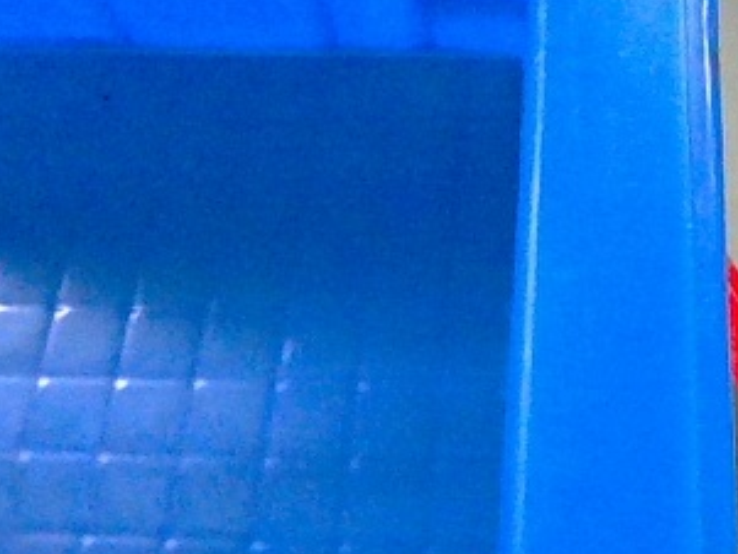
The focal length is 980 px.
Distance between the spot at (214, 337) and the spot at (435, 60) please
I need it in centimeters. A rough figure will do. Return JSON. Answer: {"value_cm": 10}
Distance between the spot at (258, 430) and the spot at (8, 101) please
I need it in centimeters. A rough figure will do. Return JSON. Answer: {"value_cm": 14}
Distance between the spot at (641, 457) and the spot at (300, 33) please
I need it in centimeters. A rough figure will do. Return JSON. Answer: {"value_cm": 24}
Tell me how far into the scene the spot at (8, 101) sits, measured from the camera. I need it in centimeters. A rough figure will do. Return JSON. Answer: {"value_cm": 32}
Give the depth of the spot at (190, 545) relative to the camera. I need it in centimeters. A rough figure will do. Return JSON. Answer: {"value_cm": 24}
